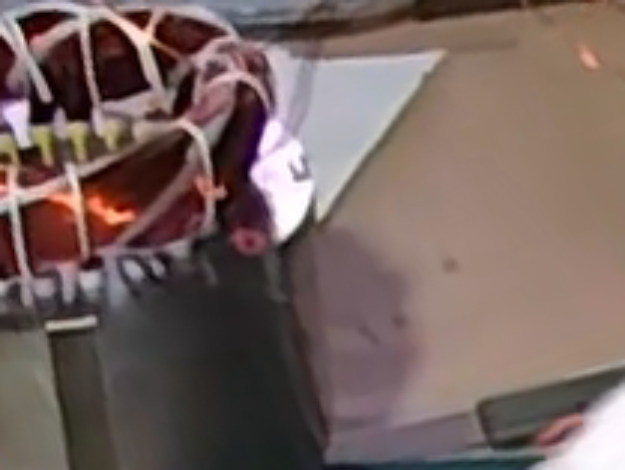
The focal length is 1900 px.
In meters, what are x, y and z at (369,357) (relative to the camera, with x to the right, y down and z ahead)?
(0.021, 0.045, 0.708)

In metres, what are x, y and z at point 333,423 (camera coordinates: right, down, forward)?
(0.007, 0.067, 0.682)

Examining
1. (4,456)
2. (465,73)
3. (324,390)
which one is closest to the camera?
(4,456)

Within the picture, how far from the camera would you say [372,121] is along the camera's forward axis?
944 millimetres

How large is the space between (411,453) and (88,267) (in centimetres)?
18.3

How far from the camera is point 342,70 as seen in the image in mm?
949

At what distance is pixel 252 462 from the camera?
1.867 ft

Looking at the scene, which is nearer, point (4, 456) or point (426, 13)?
point (4, 456)

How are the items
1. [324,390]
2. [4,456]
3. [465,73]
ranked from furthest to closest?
[465,73], [324,390], [4,456]

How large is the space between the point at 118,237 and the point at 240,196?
5.3 centimetres

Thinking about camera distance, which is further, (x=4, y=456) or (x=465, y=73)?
(x=465, y=73)

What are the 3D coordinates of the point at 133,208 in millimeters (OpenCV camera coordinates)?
(-50, -8, 530)

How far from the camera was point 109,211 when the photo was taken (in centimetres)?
52.6

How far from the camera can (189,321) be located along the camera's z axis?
0.539 metres

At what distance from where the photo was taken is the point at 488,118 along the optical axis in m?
0.910

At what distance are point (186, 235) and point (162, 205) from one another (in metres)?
0.020

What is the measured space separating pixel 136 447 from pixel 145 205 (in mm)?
69

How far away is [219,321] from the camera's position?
1.793ft

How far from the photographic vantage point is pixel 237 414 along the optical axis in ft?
1.841

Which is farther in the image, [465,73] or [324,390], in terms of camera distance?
[465,73]

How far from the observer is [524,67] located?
95.2cm

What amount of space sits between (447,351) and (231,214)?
0.173 metres
